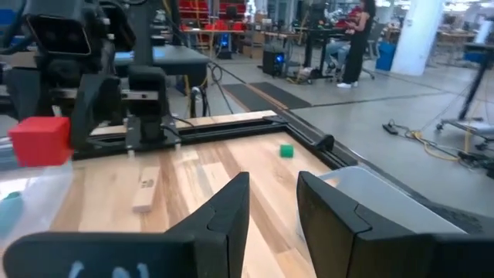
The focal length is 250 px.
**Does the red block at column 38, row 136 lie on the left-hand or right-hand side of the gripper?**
left

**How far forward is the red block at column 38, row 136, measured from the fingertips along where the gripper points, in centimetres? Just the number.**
8

